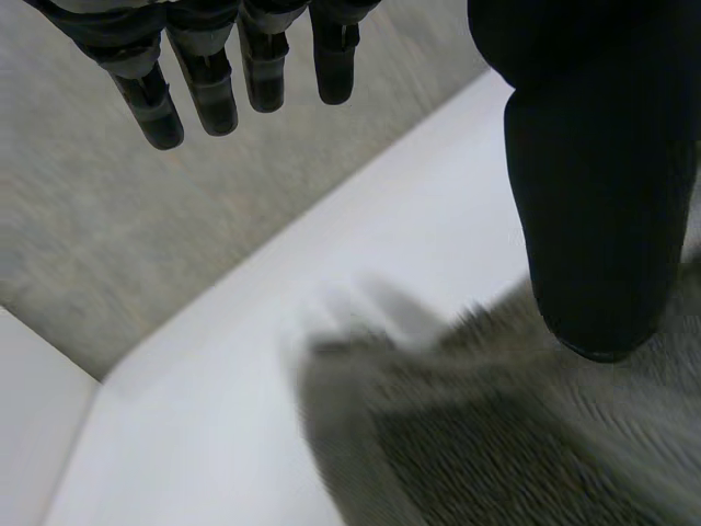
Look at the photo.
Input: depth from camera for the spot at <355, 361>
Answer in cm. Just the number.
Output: 26.7
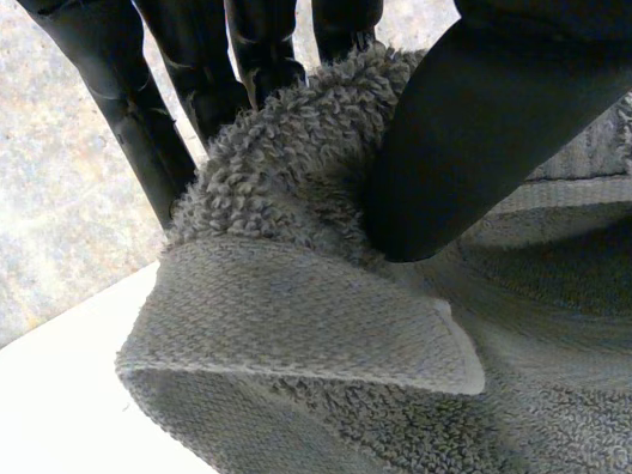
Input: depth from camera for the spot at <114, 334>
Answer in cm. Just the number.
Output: 48.0
